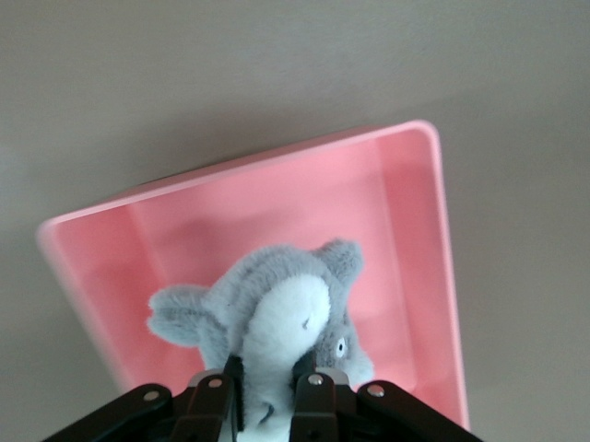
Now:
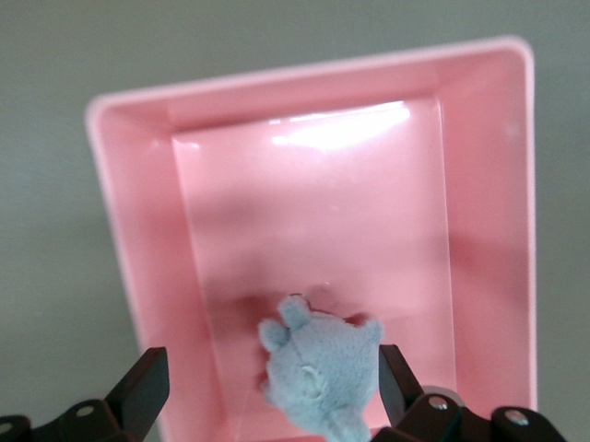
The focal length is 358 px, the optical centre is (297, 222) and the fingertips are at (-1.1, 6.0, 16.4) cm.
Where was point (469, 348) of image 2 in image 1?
[417, 336]
